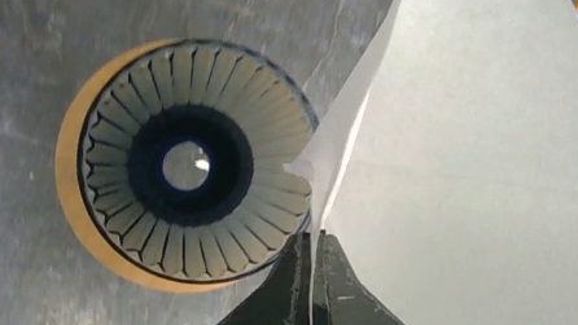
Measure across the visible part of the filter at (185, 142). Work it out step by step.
True size ≈ 11.3 cm
Opposite edges: (172, 289), (195, 40)
Size in the image = sqrt((195 - 172)^2 + (289 - 40)^2) = 250 px
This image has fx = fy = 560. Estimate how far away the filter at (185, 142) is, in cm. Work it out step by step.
Depth = focal length * true size / size in the image = 560 * 11.3 / 250 = 25.3 cm
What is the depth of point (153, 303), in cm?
39.8
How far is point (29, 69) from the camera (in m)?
0.373
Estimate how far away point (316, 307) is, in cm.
9.4
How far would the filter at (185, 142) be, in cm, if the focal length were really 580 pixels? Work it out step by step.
Depth = focal length * true size / size in the image = 580 * 11.3 / 250 = 26.2 cm
